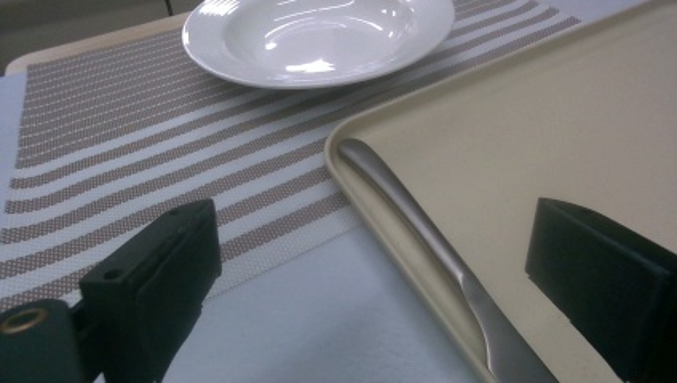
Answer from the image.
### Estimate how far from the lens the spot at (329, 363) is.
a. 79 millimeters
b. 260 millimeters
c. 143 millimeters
c.

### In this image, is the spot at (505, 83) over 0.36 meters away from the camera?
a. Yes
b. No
b.

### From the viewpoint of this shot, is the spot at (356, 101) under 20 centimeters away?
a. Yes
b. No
b.

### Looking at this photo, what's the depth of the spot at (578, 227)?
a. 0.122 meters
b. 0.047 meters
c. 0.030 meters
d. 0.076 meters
d.

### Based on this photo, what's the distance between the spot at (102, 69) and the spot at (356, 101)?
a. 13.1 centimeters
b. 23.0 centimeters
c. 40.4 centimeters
b.

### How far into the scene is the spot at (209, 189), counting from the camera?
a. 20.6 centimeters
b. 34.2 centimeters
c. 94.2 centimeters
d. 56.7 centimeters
a.

